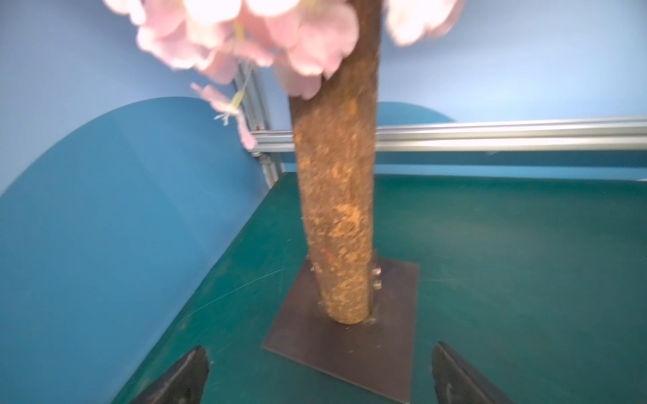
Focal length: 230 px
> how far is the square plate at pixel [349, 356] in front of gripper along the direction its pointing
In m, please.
0.066
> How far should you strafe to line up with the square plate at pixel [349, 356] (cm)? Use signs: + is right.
2.7
